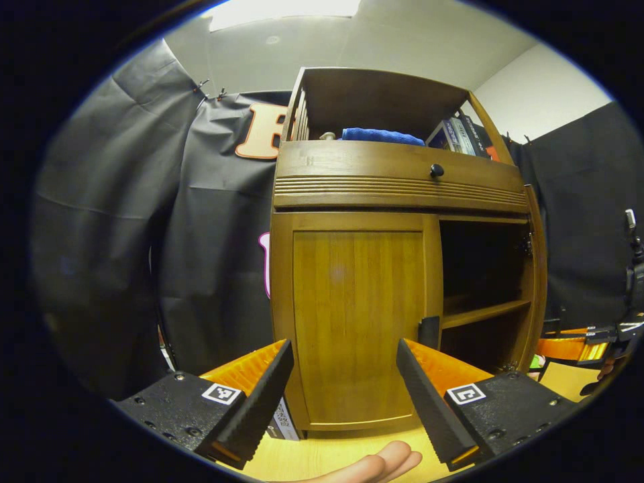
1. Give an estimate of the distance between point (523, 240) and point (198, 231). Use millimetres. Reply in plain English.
Close to 880 mm.
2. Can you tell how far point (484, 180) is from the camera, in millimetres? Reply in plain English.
Looks like 331 mm.
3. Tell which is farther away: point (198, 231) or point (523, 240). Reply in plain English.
Farther: point (198, 231)
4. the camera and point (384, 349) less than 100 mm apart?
no
